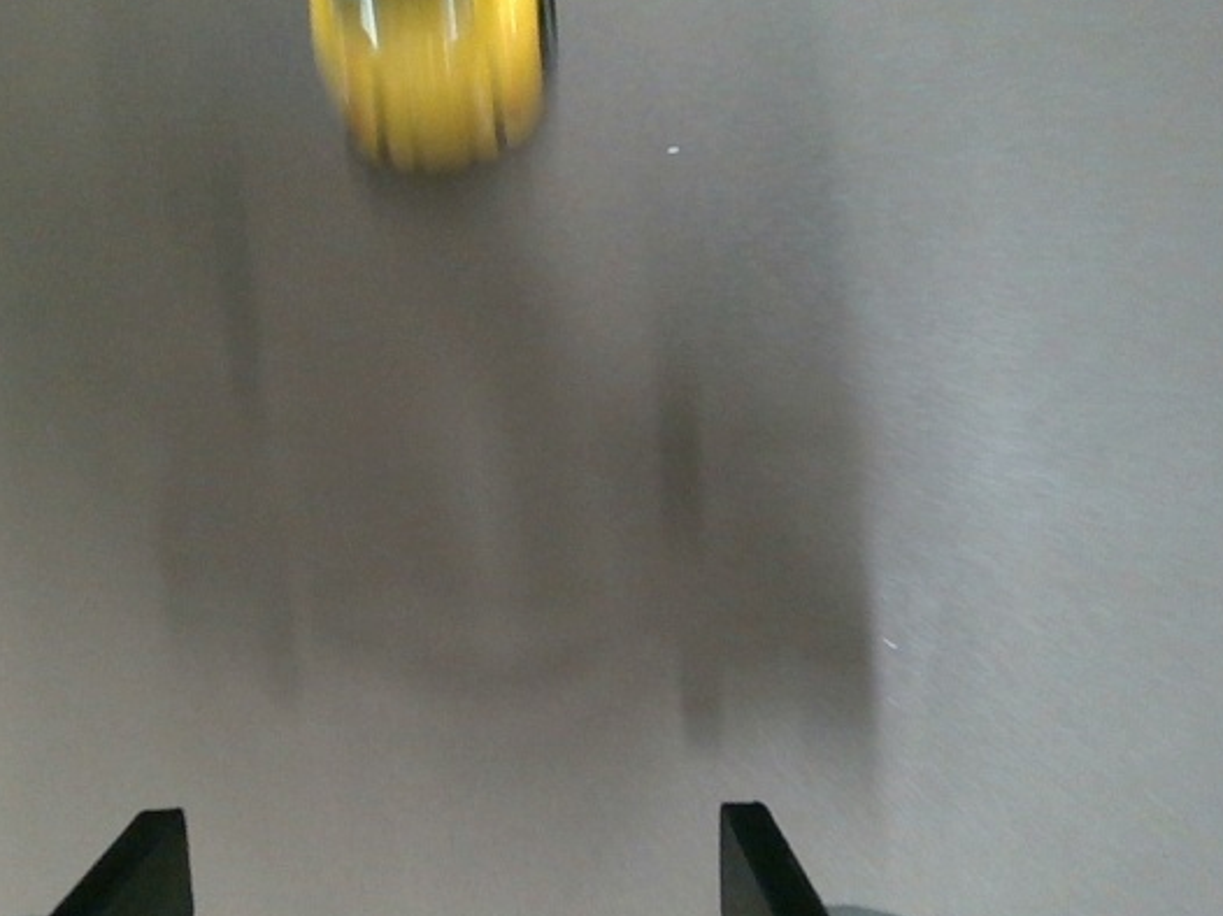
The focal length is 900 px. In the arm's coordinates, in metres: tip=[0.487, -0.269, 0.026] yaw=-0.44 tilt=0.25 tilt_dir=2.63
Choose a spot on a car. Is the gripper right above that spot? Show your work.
Car: pixel (431, 19)
Spot straight below the gripper: (494, 762)
Error right in the picture ~ -0.006 m
Error up in the picture ~ 0.145 m
Picture right, in the arm's axes = (cos(yaw), sin(yaw)) = (cos(-0.44), sin(-0.44)) = (0.905, -0.426)
Picture up, in the arm's axes = (-sin(yaw), cos(yaw)) = (0.426, 0.905)
Move = error right * picture right + error up * picture up = -0.006 * (0.905, -0.426) + 0.145 * (0.426, 0.905) = (0.056, 0.134) m
Target = tip + move = (0.487, -0.269) + (0.056, 0.134) = (0.543, -0.135) m
Distance to move = sqrt(0.056**2 + 0.134**2) = 0.145 m
Lined up (within 0.02 m)? 0.145 >= 0.02, so no
